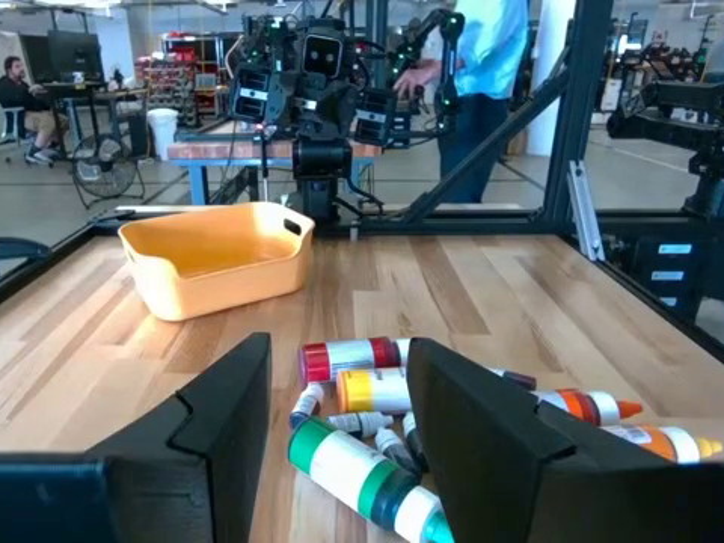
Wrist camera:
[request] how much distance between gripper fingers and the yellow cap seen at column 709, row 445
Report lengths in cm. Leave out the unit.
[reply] 32.7
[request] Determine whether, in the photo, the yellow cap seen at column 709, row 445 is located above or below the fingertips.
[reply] below
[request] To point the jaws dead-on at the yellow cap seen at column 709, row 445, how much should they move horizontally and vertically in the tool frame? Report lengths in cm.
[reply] 24.6 right, 15.0 down
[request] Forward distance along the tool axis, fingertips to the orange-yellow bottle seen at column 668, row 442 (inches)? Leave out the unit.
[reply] 5.7
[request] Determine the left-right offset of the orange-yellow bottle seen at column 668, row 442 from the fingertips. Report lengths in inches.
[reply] 8.3 right
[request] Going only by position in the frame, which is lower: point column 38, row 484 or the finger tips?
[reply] point column 38, row 484
